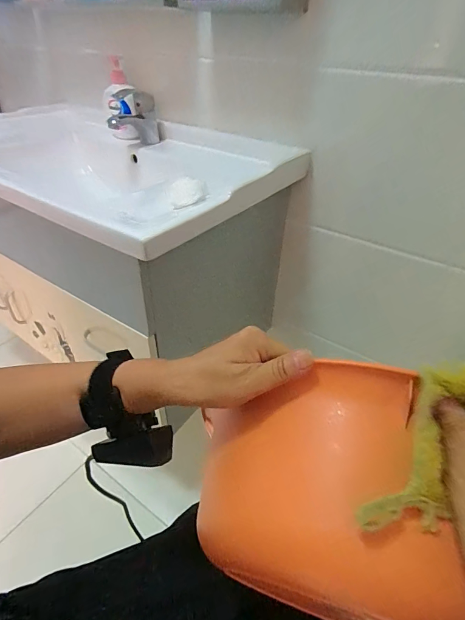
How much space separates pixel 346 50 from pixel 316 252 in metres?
0.45

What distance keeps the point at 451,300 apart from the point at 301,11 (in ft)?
2.06

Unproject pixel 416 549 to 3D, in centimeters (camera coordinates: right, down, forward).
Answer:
(10.4, 13.4, 19.9)

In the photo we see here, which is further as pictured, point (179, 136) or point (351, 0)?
point (179, 136)

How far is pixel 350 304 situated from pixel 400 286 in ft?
0.37

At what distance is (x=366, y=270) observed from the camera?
762 millimetres

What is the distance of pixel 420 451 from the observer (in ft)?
0.67

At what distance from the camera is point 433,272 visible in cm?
69.8

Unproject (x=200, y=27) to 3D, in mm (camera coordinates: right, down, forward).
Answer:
(-67, -592, 686)

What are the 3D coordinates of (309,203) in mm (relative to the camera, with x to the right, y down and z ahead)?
(176, -244, 768)

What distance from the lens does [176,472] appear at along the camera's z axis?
1.10 meters

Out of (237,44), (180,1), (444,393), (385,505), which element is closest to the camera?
(385,505)

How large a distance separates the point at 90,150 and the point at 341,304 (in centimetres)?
77.6

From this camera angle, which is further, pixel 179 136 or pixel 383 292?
pixel 179 136

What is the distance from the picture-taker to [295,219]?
793mm

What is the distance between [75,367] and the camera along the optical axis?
0.30 m

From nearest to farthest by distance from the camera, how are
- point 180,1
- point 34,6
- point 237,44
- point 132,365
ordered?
1. point 132,365
2. point 180,1
3. point 237,44
4. point 34,6

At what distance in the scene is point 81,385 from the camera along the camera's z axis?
11.52 inches

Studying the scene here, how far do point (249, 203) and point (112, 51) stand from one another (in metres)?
0.65

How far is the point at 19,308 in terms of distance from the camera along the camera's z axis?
2.721 feet

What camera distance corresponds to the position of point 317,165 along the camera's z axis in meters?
0.75

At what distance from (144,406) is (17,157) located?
2.981 ft
